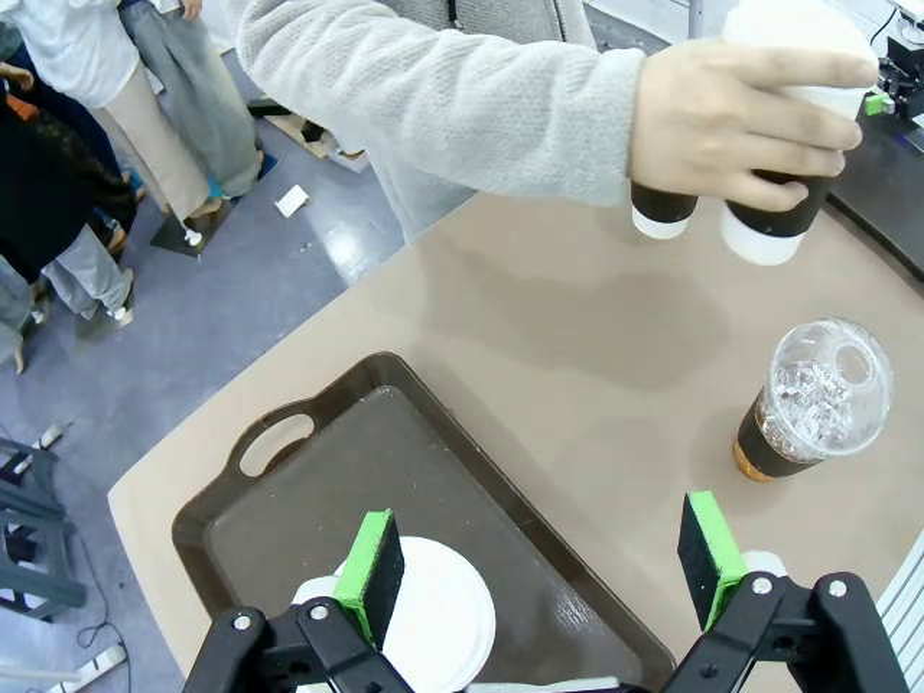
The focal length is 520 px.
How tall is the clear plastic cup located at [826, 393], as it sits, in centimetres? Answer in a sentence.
Its top is 16.7 centimeters up.
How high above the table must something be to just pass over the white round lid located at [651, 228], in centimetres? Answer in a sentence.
Its top is 2.0 centimeters up.
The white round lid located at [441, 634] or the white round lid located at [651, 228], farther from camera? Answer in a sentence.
The white round lid located at [651, 228] is the more distant one.
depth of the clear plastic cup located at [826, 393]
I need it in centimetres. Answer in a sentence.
It's roughly 25.4 centimeters from the lens.
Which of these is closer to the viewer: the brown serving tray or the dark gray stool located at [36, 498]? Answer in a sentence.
Pretty sure it's the brown serving tray.
